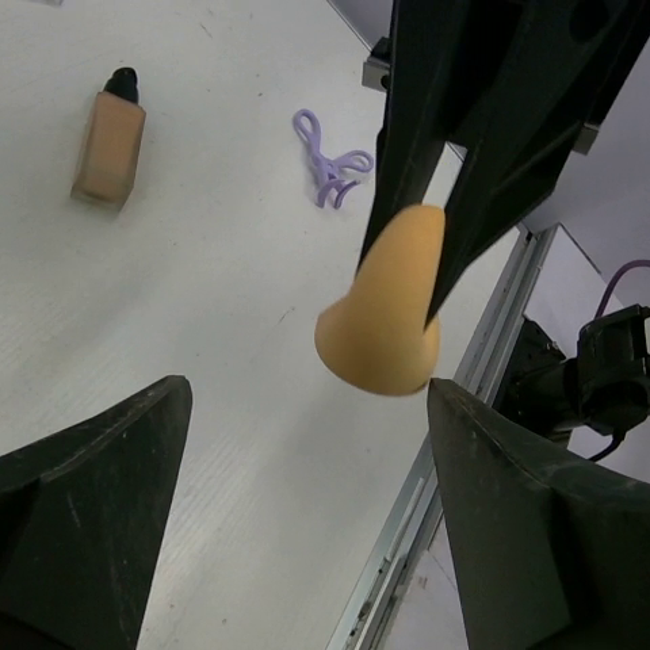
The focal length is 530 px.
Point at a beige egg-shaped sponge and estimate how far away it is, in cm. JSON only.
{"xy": [377, 344], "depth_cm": 12.9}
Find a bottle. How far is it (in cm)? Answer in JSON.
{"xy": [114, 132], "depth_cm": 33.3}
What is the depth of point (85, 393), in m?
0.30
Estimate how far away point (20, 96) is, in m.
0.34
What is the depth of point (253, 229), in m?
0.41
